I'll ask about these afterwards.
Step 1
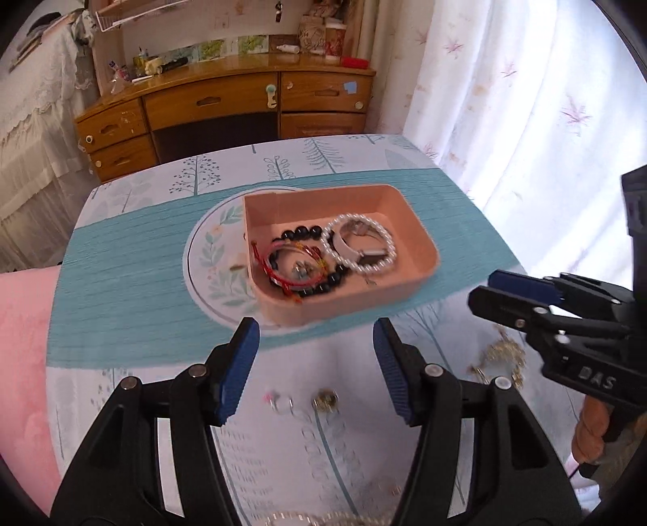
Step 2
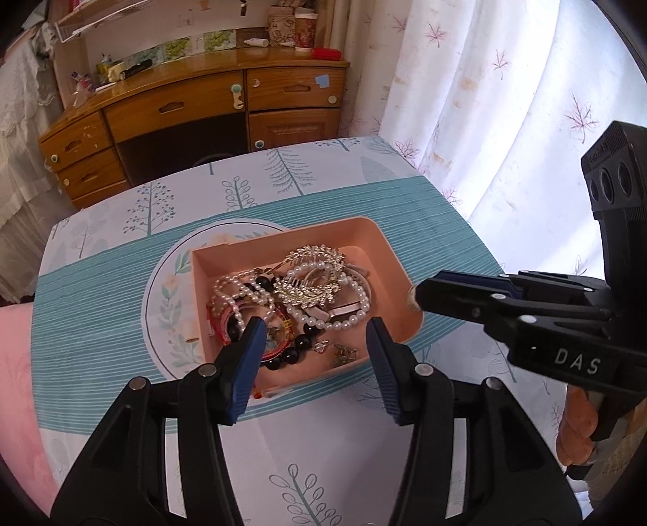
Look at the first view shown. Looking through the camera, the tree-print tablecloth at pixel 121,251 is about 25.2 cm away.
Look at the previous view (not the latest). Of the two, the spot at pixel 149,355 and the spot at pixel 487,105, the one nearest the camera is the spot at pixel 149,355.
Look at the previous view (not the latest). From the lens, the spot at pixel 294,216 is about 28.7 cm away.
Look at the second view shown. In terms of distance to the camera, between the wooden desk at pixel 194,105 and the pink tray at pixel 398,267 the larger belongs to the wooden desk.
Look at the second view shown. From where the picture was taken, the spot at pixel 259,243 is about 22.4 cm away.
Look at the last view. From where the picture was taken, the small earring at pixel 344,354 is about 20.8 cm away.
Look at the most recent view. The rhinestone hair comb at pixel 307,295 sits 20.4 cm from the camera.
